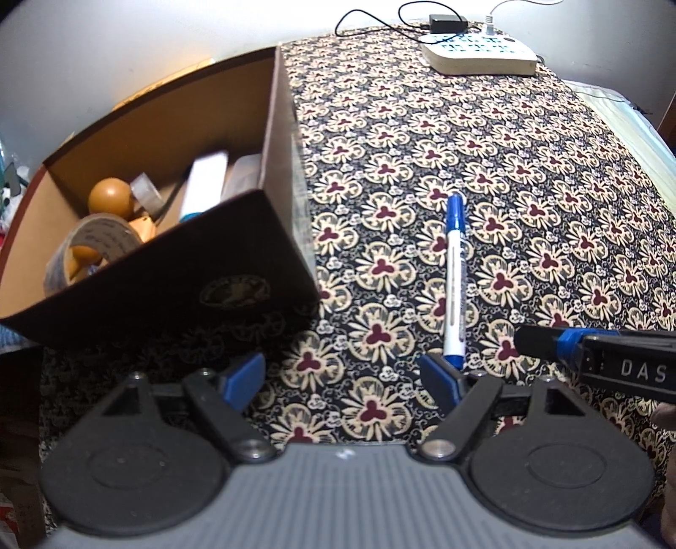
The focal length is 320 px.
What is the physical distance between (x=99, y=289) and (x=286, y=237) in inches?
4.39

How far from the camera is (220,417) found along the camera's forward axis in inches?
2.80

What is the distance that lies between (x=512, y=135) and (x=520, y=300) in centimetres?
19.4

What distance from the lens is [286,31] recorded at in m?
0.454

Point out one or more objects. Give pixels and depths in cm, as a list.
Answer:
- blue-and-white whiteboard marker [454, 270]: 20.7 cm
- white power strip [479, 52]: 31.7 cm
- white carton [205, 186]: 26.8 cm
- flower-patterned cloth [527, 178]: 25.3 cm
- orange wooden ball [110, 197]: 25.1 cm
- brown shoebox [177, 262]: 14.1 cm

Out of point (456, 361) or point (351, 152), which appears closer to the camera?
point (456, 361)

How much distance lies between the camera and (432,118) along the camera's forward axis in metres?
0.301

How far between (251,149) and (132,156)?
14.4cm

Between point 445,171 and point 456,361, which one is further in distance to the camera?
point 445,171

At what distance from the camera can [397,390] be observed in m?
0.190

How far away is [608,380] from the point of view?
86mm

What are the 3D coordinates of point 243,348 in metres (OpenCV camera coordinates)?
(-0.076, 0.048, 0.214)

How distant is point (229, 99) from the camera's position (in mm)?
254

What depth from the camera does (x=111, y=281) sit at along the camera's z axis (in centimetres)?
13.1

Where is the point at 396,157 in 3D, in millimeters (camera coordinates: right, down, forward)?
(45, -117, 280)

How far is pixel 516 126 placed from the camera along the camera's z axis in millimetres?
287

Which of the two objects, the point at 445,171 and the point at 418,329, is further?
the point at 445,171

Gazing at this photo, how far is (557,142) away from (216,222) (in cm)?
35.1
